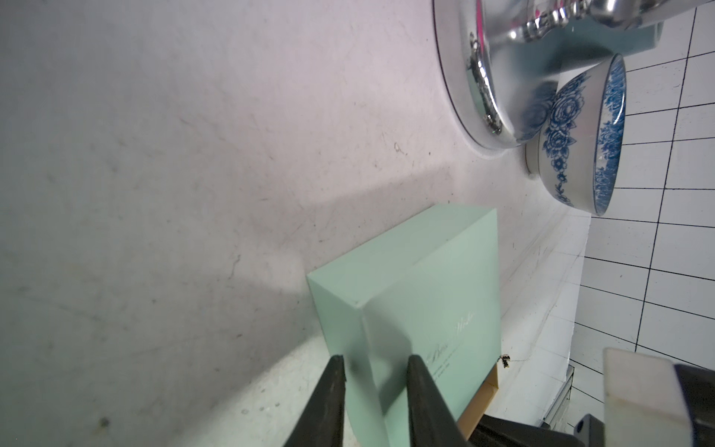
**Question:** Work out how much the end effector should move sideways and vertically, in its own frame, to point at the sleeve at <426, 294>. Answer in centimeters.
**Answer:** Move 2.5cm right and 2.2cm up.

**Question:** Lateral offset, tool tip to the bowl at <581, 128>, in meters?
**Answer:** 0.158m right.

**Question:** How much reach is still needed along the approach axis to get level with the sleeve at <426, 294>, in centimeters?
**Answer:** I'd say 1.2cm.

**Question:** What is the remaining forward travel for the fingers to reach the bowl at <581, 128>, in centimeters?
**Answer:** Around 12.6cm forward.

